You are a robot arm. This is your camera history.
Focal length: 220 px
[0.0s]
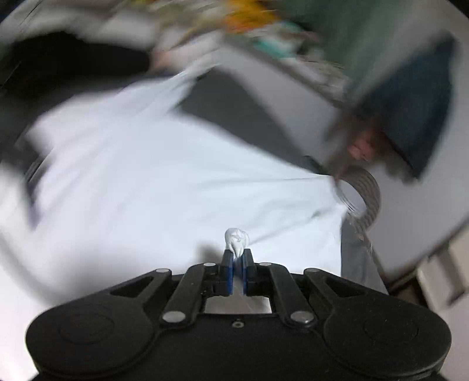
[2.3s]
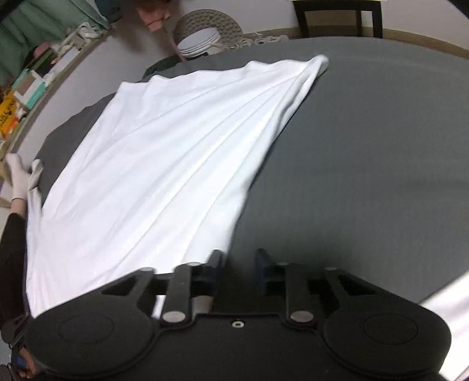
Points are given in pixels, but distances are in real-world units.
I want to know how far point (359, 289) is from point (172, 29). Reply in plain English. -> approx 176.2 cm
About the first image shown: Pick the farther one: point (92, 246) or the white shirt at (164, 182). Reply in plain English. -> The white shirt at (164, 182) is more distant.
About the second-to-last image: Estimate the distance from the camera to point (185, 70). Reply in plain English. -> Approximately 55.4 cm.
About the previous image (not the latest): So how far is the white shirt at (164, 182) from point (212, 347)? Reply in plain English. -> It's about 24.9 cm.
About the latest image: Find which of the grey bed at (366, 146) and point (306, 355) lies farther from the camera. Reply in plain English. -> The grey bed at (366, 146) lies farther out.
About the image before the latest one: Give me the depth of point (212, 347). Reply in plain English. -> Around 4.9 cm.
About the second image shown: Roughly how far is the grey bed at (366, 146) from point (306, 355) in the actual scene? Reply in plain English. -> Best guess: 21.8 cm.
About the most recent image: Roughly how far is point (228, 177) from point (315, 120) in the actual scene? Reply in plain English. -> ~12.5 cm
